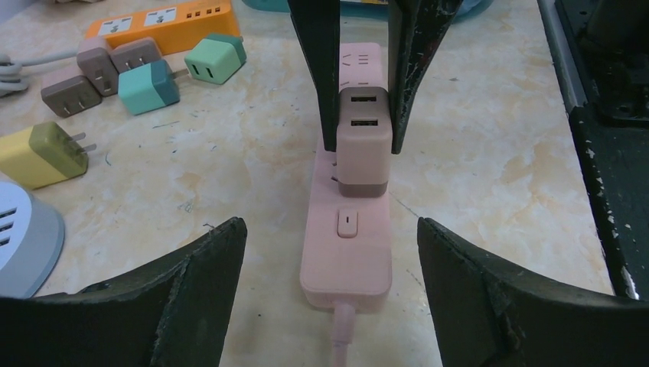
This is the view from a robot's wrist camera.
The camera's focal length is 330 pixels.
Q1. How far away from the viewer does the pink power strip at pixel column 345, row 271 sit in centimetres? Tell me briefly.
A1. That's 15.6 cm.

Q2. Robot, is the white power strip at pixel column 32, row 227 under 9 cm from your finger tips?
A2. Nope

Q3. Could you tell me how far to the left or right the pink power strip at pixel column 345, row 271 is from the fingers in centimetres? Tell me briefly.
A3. Roughly 0.7 cm right.

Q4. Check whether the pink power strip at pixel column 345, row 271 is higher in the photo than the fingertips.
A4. Nope.

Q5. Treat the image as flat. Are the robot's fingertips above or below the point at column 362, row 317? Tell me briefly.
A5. In the image, the robot's fingertips are above the point at column 362, row 317.

